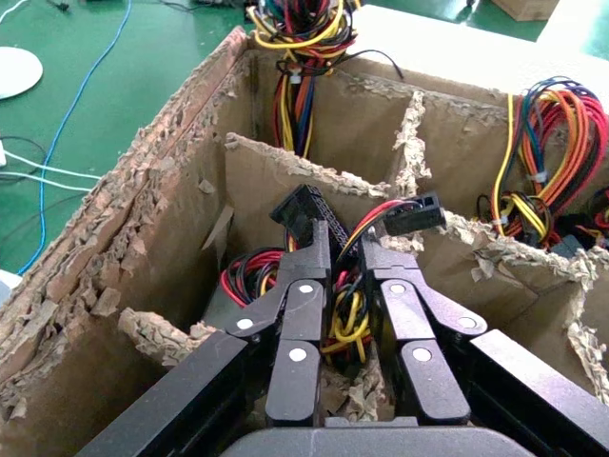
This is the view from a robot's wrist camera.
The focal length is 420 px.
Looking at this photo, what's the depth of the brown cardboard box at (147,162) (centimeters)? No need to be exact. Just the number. 17
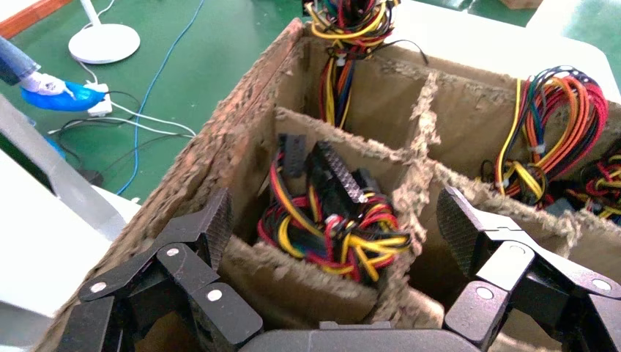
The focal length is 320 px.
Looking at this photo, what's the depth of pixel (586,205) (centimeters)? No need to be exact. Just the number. 22
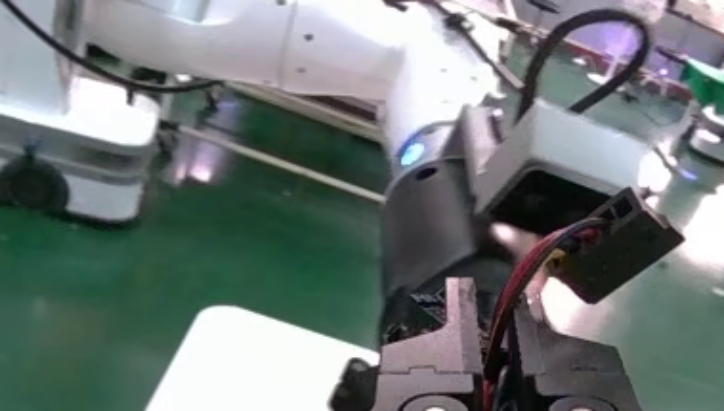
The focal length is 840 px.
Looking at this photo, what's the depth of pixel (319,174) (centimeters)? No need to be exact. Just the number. 360
